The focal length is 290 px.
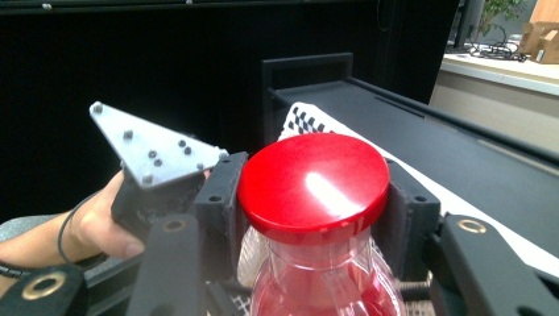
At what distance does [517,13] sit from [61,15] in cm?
380.7

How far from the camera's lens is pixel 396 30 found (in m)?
1.392

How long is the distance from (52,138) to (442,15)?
1.740 m

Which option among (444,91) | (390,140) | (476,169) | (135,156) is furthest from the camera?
(444,91)

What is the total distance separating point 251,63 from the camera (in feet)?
4.215

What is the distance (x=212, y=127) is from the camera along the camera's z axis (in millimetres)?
1369

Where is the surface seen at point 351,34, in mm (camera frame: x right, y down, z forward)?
(356, -606, 1406)

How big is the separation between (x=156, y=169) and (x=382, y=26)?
1522mm

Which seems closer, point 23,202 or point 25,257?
point 25,257

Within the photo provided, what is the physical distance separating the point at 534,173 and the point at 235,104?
123.9cm

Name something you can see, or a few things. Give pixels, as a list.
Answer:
- red cap [314,181]

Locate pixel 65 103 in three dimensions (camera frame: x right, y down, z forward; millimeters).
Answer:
(-820, -209, 1091)

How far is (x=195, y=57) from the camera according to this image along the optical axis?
118.5cm

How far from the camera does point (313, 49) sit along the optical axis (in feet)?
4.477

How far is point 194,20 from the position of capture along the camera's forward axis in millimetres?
1120

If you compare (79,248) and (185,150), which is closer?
(185,150)

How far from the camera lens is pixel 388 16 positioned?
1.386m

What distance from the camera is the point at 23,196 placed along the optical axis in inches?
47.51
